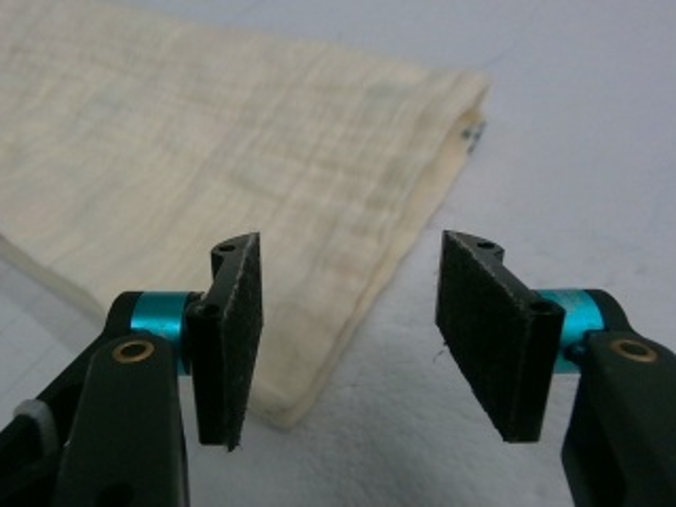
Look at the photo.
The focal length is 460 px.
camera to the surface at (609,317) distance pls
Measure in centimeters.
7.8
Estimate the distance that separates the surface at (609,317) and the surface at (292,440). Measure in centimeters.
7.8
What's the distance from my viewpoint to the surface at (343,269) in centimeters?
14.7
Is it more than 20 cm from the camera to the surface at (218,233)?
No.
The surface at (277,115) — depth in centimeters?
19.4
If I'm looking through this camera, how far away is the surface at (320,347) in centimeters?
13.2
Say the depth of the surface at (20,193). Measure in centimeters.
17.5
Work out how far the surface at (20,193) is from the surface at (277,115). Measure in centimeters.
11.0
